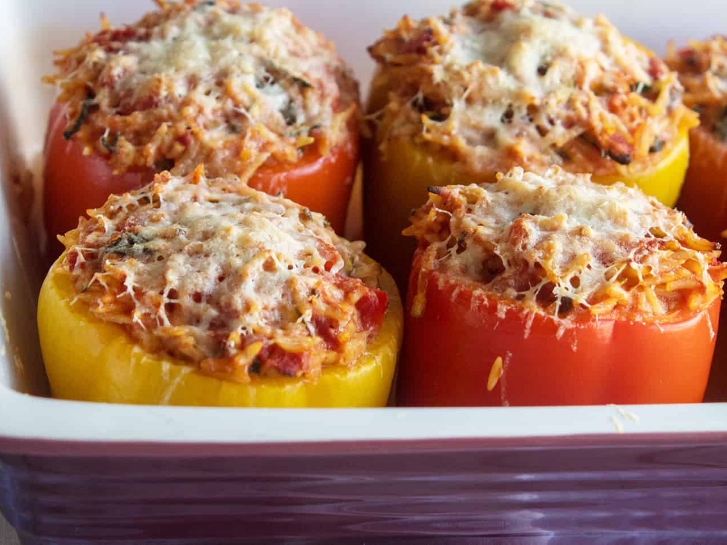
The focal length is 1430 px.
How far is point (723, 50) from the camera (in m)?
0.464
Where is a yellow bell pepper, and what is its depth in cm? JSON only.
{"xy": [170, 381], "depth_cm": 32.7}
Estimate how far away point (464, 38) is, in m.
0.428
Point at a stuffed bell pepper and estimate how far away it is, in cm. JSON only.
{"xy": [216, 303], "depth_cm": 33.4}
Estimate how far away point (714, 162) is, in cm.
43.5
